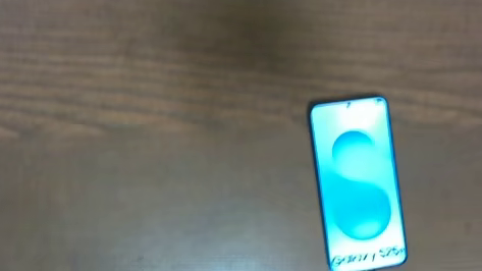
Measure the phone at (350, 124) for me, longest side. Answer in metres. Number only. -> 0.158
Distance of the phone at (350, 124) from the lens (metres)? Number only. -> 0.301
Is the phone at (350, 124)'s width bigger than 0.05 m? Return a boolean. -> true
